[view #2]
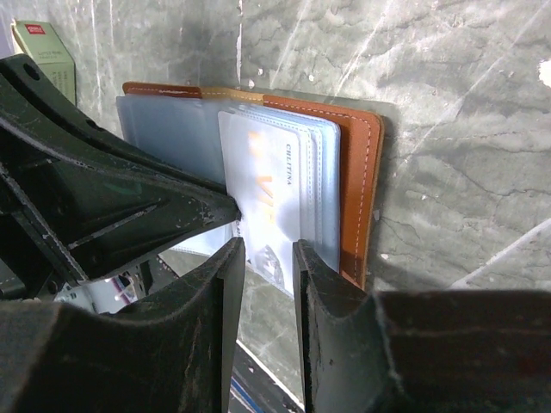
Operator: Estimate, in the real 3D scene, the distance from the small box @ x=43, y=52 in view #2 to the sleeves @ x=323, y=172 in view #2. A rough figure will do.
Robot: approx 31 centimeters
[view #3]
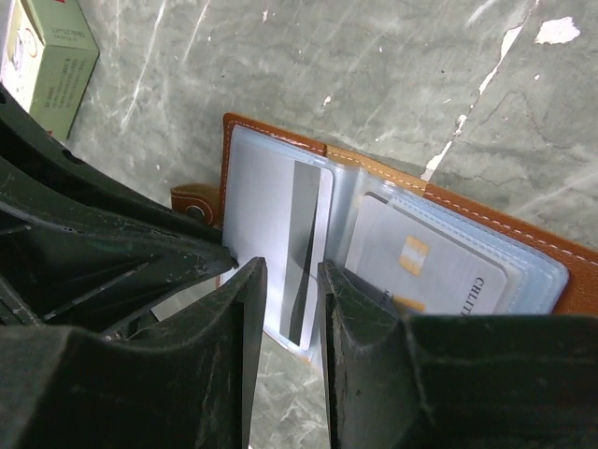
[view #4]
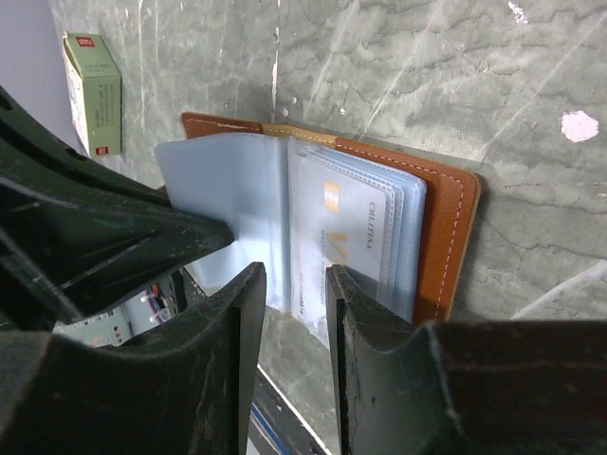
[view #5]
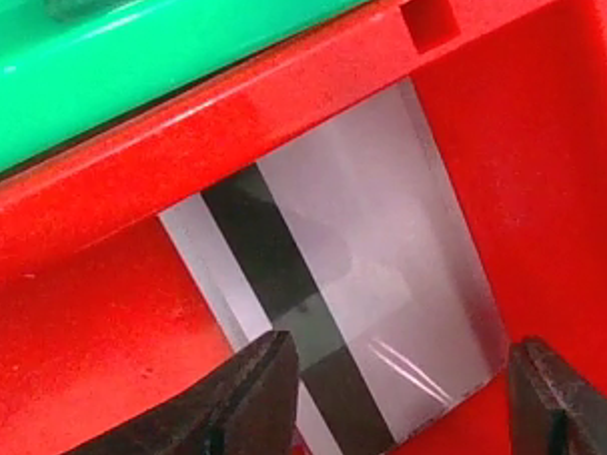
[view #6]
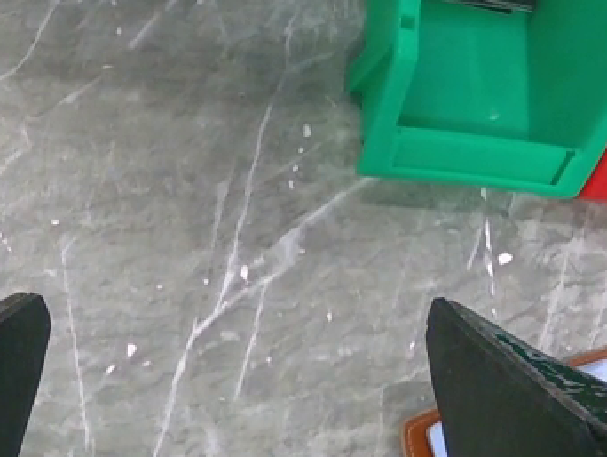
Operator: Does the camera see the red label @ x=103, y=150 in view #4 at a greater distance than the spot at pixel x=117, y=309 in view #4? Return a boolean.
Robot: False
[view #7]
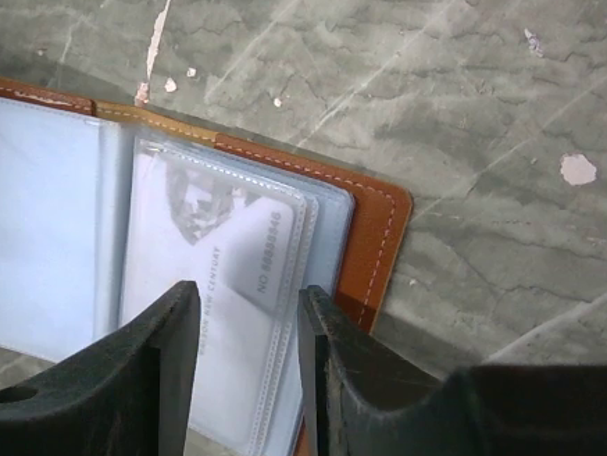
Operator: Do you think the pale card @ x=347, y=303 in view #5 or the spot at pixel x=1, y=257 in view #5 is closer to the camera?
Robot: It's the spot at pixel x=1, y=257 in view #5.
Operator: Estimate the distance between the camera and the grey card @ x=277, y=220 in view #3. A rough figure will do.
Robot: Approximately 16 centimeters.
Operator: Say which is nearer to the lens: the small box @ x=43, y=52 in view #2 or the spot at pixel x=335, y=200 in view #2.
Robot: The spot at pixel x=335, y=200 in view #2 is in front.
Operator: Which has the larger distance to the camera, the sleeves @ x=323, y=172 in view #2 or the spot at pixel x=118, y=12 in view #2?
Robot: The spot at pixel x=118, y=12 in view #2 sits farther back.
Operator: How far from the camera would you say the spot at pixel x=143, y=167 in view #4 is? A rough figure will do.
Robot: 37 centimeters or so.
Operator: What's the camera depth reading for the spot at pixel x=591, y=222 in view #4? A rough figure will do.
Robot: It's 9 centimeters away.
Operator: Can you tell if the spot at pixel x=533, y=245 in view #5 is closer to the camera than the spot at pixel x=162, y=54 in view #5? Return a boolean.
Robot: False
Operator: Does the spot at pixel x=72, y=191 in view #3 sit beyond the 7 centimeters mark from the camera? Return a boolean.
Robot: True
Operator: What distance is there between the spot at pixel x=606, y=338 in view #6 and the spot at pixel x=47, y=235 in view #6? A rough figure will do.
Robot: approx 31 centimeters
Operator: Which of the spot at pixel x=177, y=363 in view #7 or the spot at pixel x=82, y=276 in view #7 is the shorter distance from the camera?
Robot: Pretty sure it's the spot at pixel x=177, y=363 in view #7.
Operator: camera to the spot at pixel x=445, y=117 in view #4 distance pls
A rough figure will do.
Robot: It's about 11 centimeters away.
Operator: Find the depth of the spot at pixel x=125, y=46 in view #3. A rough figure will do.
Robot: The camera is 22 centimeters from the spot at pixel x=125, y=46 in view #3.
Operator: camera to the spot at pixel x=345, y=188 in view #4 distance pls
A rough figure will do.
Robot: Roughly 13 centimeters from the viewpoint.
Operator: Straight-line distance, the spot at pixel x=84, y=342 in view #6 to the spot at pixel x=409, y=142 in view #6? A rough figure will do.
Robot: I'd say 18 centimeters.
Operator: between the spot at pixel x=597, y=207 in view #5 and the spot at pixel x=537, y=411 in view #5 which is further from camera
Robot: The spot at pixel x=597, y=207 in view #5, by depth.
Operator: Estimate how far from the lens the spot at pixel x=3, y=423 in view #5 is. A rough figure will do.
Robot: Maybe 17 centimeters.
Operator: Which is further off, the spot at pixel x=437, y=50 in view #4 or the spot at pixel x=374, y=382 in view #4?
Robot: The spot at pixel x=437, y=50 in view #4, I'd say.
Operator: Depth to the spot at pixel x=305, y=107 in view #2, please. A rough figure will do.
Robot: Roughly 13 centimeters.
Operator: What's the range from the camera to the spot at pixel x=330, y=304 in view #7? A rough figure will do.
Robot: 13 centimeters or so.
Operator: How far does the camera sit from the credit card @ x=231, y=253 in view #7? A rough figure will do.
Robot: About 16 centimeters.
